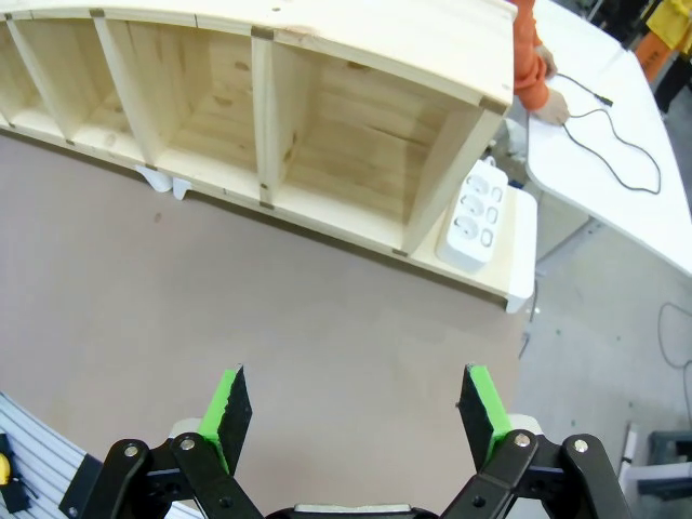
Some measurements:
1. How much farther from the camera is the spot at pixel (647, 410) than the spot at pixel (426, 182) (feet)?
Approximately 3.3 ft.
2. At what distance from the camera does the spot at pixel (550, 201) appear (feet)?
Somewhere near 6.0 ft.
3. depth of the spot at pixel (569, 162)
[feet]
It's roughly 2.5 ft from the lens.
